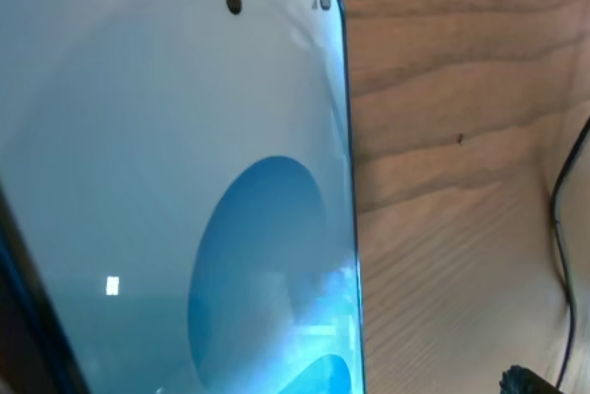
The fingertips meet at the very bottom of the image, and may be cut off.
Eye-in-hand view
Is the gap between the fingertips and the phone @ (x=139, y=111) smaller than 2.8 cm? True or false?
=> False
